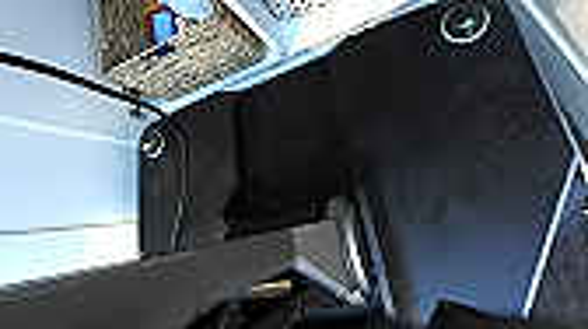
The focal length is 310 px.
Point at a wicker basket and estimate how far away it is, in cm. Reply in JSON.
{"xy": [218, 47], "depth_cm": 64.2}
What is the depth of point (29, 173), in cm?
52.5
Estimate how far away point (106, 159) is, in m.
0.663
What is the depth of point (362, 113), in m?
0.432
